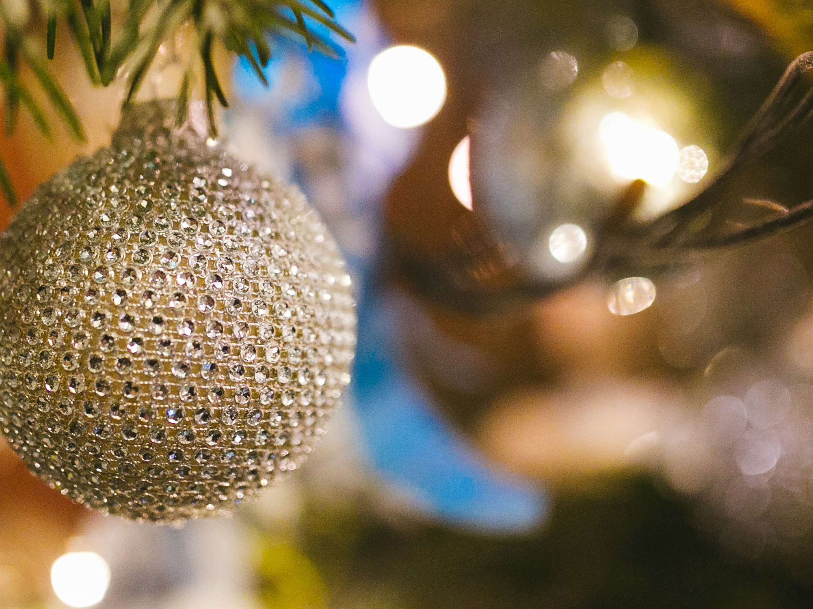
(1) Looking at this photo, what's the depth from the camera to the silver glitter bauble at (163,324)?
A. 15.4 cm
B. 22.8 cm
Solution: A. 15.4 cm
